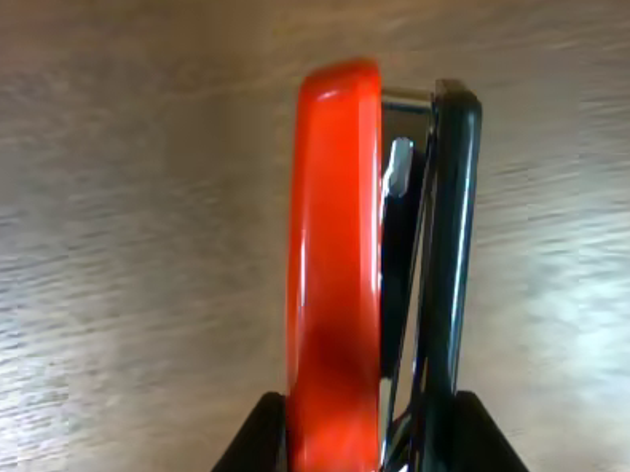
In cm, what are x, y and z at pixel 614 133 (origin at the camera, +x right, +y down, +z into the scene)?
(8.0, -2.7, 12.9)

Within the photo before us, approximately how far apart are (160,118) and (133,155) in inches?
0.43

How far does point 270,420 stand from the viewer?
0.267 ft

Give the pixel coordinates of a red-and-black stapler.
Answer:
[345,236]

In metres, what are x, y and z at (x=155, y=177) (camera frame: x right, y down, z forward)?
(-0.037, -0.014, 0.128)

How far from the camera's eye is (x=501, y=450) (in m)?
0.07

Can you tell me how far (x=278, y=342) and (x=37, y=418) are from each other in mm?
69

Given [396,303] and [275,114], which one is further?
[275,114]

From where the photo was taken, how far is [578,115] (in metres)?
0.13

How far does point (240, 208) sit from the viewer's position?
0.433 feet

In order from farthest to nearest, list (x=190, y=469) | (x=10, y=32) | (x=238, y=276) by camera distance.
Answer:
(x=190, y=469) → (x=238, y=276) → (x=10, y=32)

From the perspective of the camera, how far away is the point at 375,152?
67 mm

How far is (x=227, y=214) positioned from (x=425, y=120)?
6.9 centimetres

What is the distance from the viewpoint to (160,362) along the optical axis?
0.15 metres

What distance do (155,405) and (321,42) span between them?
0.353 feet

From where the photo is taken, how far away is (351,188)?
0.225ft

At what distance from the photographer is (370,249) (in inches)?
2.79

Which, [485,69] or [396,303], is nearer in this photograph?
[396,303]
